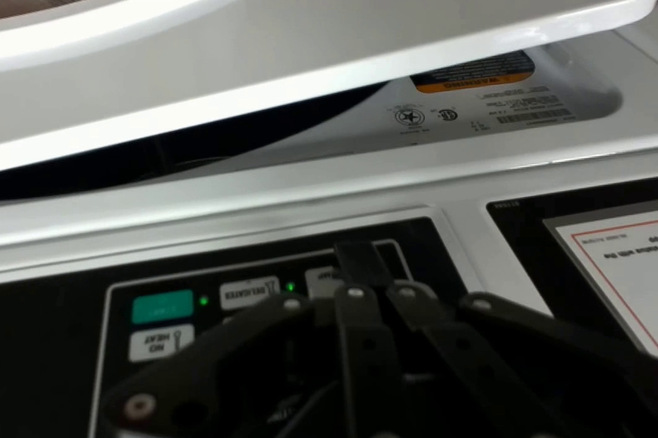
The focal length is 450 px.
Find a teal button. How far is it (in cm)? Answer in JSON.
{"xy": [164, 306], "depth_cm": 17.9}
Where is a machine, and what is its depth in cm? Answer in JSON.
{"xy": [139, 153], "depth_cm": 25.6}
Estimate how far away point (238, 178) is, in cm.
22.1
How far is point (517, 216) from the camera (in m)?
0.203
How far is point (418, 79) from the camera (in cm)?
30.6
